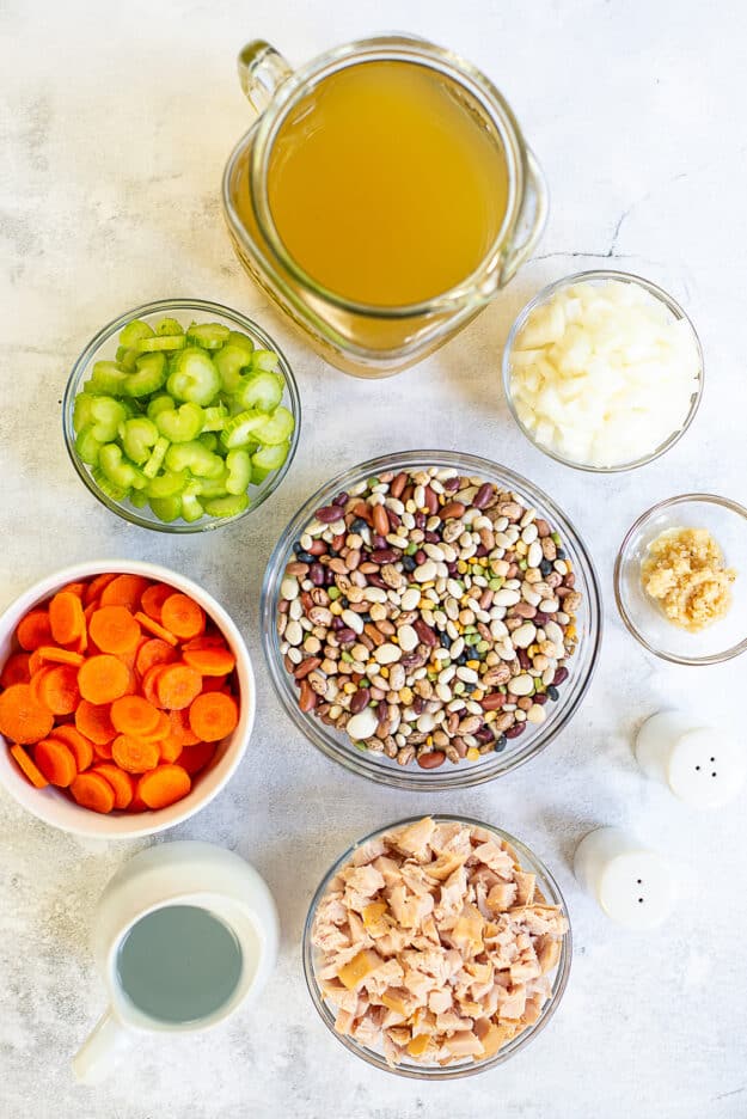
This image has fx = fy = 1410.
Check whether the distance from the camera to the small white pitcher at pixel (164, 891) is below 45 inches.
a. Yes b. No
a. Yes
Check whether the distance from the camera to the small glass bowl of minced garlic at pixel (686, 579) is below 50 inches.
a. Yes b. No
a. Yes
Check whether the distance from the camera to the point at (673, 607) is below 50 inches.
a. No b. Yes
b. Yes
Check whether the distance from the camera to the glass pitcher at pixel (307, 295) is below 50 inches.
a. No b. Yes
b. Yes
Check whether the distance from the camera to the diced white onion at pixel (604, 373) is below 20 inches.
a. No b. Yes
a. No
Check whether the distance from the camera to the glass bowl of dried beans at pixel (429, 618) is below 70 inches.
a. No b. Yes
b. Yes
